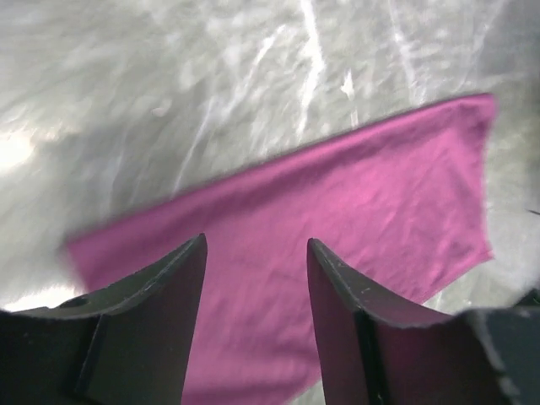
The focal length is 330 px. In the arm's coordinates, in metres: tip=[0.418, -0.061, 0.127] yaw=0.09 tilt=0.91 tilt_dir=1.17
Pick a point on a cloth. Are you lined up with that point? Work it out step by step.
Cloth: at (389, 191)
Going straight down, the gripper lands at: (182, 212)
Offset right in the image: about 0.233 m
Offset up in the image: about 0.008 m
Image right, in the arm's axes = (cos(yaw), sin(yaw)) = (cos(0.09), sin(0.09)) = (0.996, 0.090)
Image up, in the arm's axes = (-sin(yaw), cos(yaw)) = (-0.090, 0.996)
Move = offset right * image right + offset up * image up = 0.233 * (0.996, 0.090) + 0.008 * (-0.090, 0.996) = (0.231, 0.029) m
Target = tip + move = (0.418, -0.061) + (0.231, 0.029) = (0.649, -0.032) m
Distance to move = sqrt(0.231^2 + 0.029^2) = 0.233 m
Lined up (within 0.02 m)? 0.233 >= 0.02, so no
